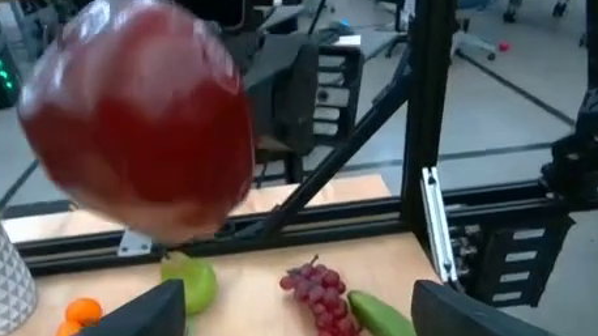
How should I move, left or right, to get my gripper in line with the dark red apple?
left
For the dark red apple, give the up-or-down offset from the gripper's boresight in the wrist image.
up by 4.5 centimeters
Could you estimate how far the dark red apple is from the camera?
12.5 centimeters
